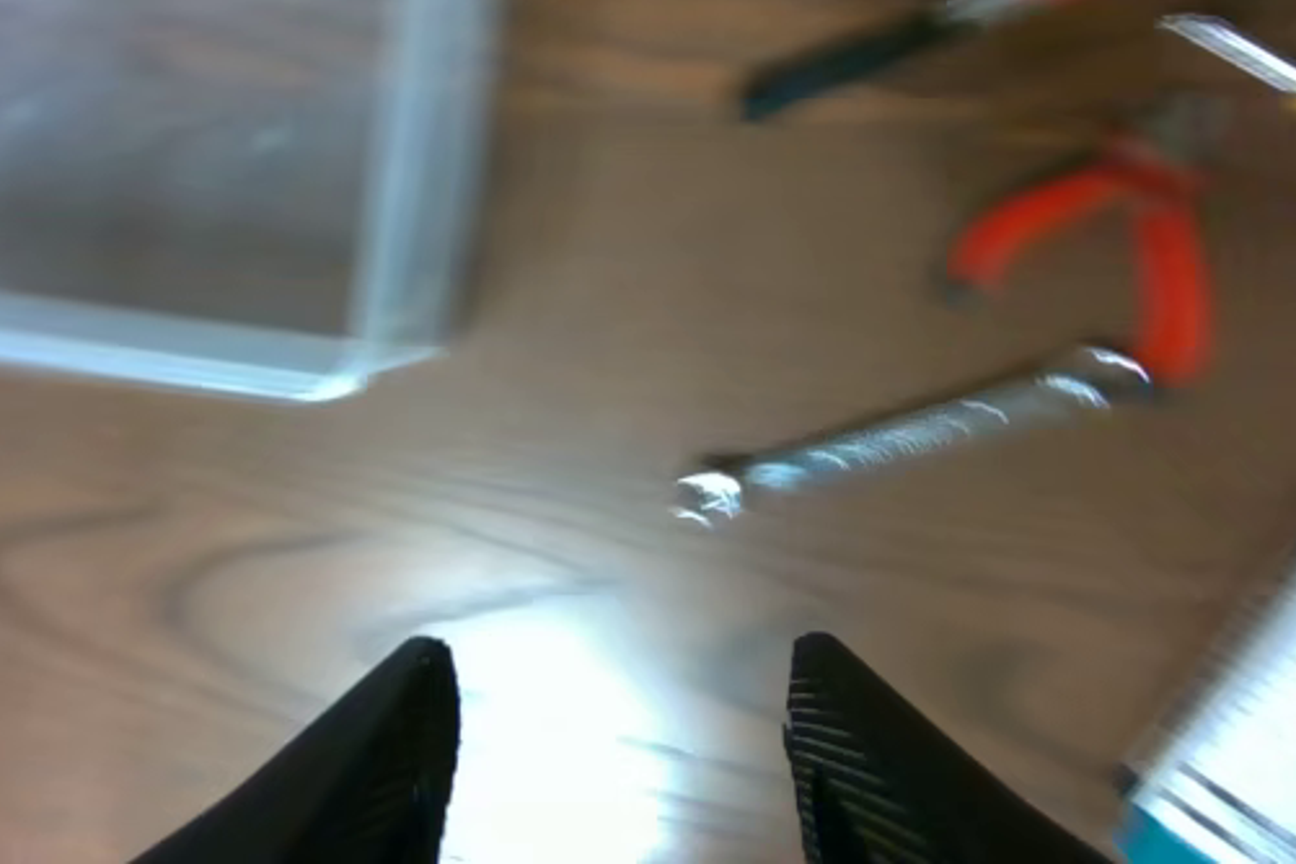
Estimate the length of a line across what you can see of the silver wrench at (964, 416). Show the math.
True span ~ 17.0 cm
Edges: (681, 498), (1138, 366)
Span in the image = sqrt((1138 - 681)**2 + (498 - 366)**2) = 476 px
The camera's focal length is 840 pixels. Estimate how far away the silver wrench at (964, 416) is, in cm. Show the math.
Distance from the camera = focal length * true span / span in the image = 840 * 17.0 / 476 = 30.0 cm
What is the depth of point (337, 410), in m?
0.34
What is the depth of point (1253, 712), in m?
0.28
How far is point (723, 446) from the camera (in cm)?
32.0
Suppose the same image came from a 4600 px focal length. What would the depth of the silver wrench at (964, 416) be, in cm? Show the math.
Distance from the camera = focal length * true span / span in the image = 4600 * 17.0 / 476 = 164.3 cm
